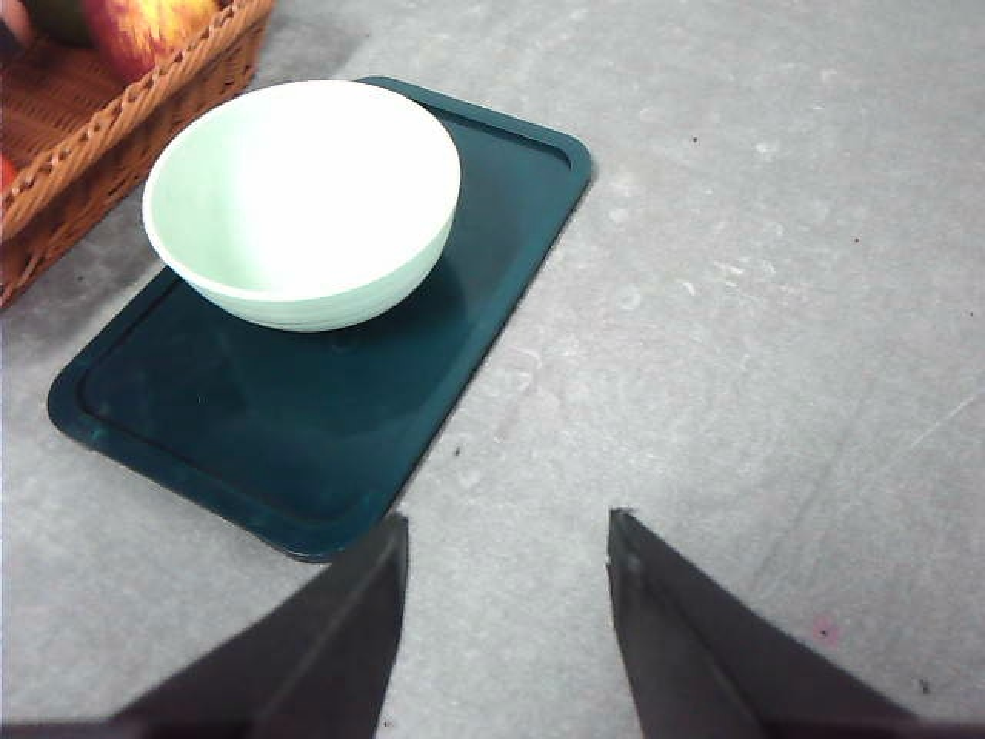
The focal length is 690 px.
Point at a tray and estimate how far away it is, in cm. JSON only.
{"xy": [233, 433], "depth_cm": 30.1}
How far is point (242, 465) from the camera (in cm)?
29.2
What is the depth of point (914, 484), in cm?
29.4
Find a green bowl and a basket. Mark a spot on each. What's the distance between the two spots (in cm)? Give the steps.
Green bowl: pixel (303, 202), depth ≈ 35.0 cm
Basket: pixel (140, 116), depth ≈ 33.5 cm
Offset across the image ≈ 8.3 cm
Depth offset = 35.0 − 33.5 = 1.5 cm
Straight-line distance = √(offset across the image² + depth offset²) = √(8.3² + 1.5²) = 8.4 cm
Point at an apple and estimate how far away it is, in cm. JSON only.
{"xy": [146, 23], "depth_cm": 36.0}
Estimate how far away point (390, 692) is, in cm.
25.1
